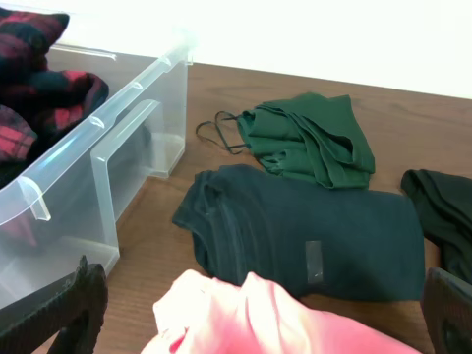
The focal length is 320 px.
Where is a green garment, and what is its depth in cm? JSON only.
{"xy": [302, 136], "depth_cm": 34.7}
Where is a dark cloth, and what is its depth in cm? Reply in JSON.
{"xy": [326, 241], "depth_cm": 26.0}
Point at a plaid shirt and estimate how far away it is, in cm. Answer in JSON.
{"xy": [21, 102], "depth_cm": 27.2}
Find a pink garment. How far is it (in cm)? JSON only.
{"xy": [217, 318], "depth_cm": 17.4}
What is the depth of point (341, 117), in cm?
38.9
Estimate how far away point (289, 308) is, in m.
0.179
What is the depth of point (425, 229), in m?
0.300
